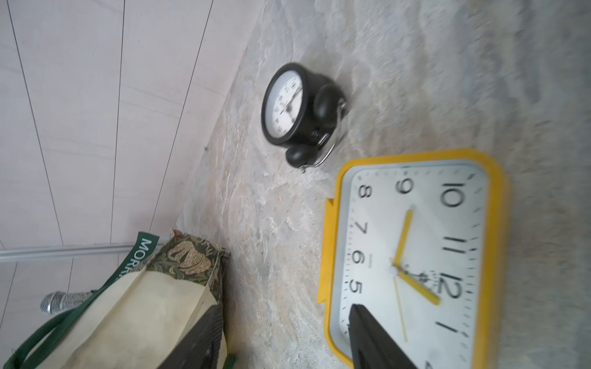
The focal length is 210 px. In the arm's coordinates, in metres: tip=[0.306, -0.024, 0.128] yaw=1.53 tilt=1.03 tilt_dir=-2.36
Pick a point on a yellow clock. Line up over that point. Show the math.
Yellow clock: pixel (417, 213)
Where the gripper would land: (397, 277)
Error right in the picture ~ 0.016 m
Error up in the picture ~ 0.048 m
Picture right, in the arm's axes = (cos(yaw), sin(yaw)) = (cos(1.53), sin(1.53)) = (0.041, 0.999)
Picture up, in the arm's axes = (-sin(yaw), cos(yaw)) = (-0.999, 0.041)
Move = error right * picture right + error up * picture up = 0.016 * (0.041, 0.999) + 0.048 * (-0.999, 0.041) = (-0.047, 0.018) m
Goal = tip + move = (0.306, -0.024) + (-0.047, 0.018) = (0.259, -0.006) m
Length of the move = sqrt((-0.047)**2 + 0.018**2) = 0.050 m
Already lined up (within 0.02 m)? 0.050 >= 0.02, so no
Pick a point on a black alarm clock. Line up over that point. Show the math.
Black alarm clock: pixel (302, 110)
Where the gripper would land: (397, 277)
Error right in the picture ~ -0.061 m
Error up in the picture ~ 0.144 m
Picture right, in the arm's axes = (cos(yaw), sin(yaw)) = (cos(1.53), sin(1.53)) = (0.041, 0.999)
Picture up, in the arm's axes = (-sin(yaw), cos(yaw)) = (-0.999, 0.041)
Move = error right * picture right + error up * picture up = -0.061 * (0.041, 0.999) + 0.144 * (-0.999, 0.041) = (-0.146, -0.055) m
Goal = tip + move = (0.306, -0.024) + (-0.146, -0.055) = (0.160, -0.079) m
Length of the move = sqrt((-0.146)**2 + (-0.055)**2) = 0.156 m
Already lined up (within 0.02 m)? 0.156 >= 0.02, so no
